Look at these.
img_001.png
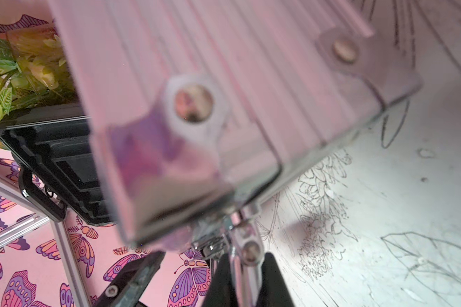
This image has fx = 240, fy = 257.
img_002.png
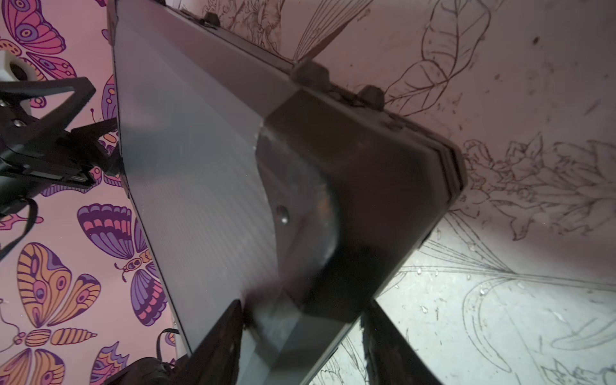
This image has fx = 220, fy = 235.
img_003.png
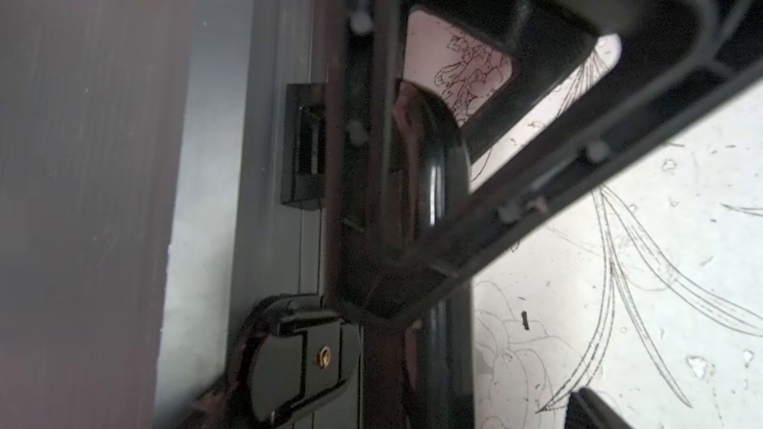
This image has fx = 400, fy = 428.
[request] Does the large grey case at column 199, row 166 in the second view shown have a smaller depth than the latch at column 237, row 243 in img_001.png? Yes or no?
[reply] no
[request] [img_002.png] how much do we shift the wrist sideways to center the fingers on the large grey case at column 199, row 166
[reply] 52 mm to the left
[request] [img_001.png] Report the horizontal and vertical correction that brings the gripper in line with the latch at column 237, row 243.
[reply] 3 mm to the left and 26 mm up
